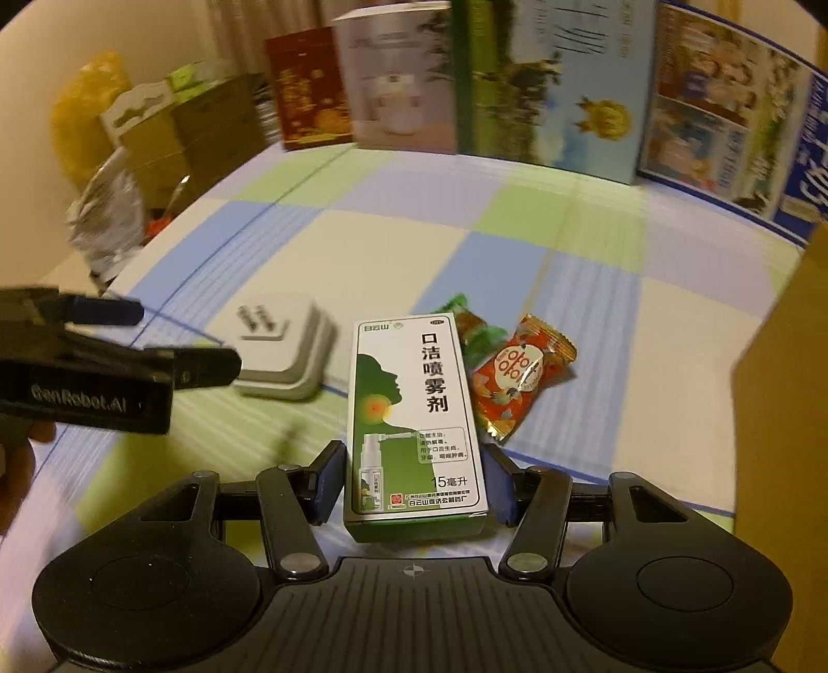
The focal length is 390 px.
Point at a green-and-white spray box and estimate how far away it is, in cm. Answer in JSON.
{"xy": [415, 470], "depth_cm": 13.1}
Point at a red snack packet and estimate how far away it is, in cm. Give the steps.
Location: (507, 384)
Edges: (493, 355), (537, 394)
Size in the image = sqrt((537 - 493)^2 + (394 - 355)^2) = 59 px
True size ≈ 3.1 cm
Distance = focal length * true size / size in the image = 390 * 3.1 / 59 = 20.5 cm
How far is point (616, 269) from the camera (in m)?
0.261
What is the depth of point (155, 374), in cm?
10.4
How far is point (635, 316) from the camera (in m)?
0.232
